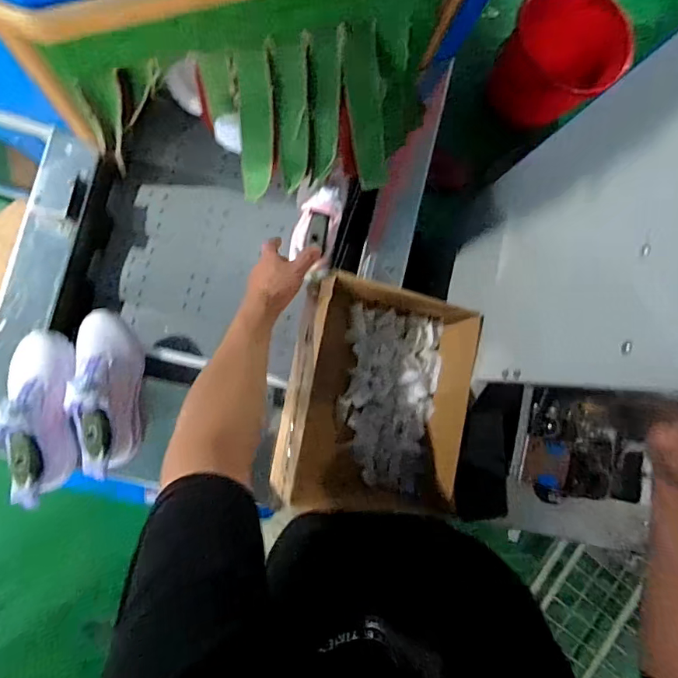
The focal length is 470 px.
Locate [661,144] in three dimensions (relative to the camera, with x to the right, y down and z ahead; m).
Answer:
(0.310, -0.187, 0.455)

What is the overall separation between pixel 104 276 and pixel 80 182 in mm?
151

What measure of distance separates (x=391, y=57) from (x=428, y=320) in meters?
0.393

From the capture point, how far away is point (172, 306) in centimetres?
80.6

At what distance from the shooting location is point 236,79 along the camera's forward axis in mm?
649

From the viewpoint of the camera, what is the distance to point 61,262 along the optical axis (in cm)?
71.6

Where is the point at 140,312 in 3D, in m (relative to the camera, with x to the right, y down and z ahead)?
(-0.336, -0.044, 0.800)

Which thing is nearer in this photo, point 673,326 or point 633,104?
point 673,326

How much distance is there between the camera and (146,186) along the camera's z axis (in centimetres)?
80.8

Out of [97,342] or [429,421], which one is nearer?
[97,342]

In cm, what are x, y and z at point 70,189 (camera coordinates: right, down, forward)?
(-39.9, -22.2, 70.3)

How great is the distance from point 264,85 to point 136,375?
45.2cm

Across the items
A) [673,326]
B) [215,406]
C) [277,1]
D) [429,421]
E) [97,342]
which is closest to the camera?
[673,326]

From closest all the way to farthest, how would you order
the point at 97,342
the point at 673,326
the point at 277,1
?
the point at 673,326, the point at 277,1, the point at 97,342

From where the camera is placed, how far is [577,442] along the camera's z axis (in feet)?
2.240

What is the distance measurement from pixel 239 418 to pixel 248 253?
409 millimetres

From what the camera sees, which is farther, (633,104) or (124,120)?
(124,120)

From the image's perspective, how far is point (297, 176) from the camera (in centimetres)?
72.5

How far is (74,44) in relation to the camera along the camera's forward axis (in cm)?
52.5

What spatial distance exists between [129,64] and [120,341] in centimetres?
36.4

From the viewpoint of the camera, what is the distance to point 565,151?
60.2 cm

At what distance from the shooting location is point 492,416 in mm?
795

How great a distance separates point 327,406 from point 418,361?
0.549 ft
